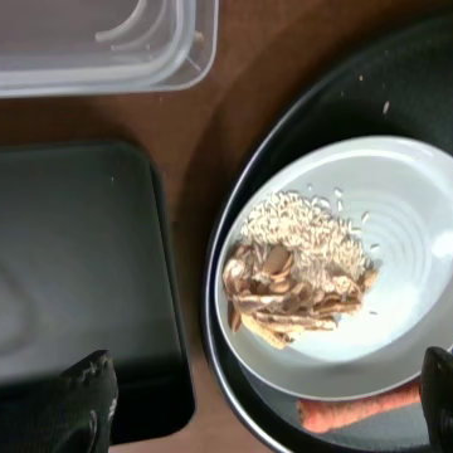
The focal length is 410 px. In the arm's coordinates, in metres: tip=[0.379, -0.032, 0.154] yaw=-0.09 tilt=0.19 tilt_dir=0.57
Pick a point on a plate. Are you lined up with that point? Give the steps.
Plate: pixel (420, 239)
Spot straight below the gripper: (233, 205)
Error right in the picture ≈ 0.125 m
Error up in the picture ≈ -0.034 m
Picture right, in the arm's axes = (cos(yaw), sin(yaw)) = (cos(-0.09), sin(-0.09)) = (0.996, -0.090)
Picture up, in the arm's axes = (-sin(yaw), cos(yaw)) = (0.090, 0.996)
Move = error right × picture right + error up × picture up = 0.125 × (0.996, -0.090) + (-0.034) × (0.090, 0.996) = (0.121, -0.045) m
Target = tip + move = (0.379, -0.032) + (0.121, -0.045) = (0.500, -0.077) m
Distance to move = √(0.121² + (-0.045)²) = 0.129 m
Lined up (within 0.02 m)? 0.129 ≥ 0.02, so no
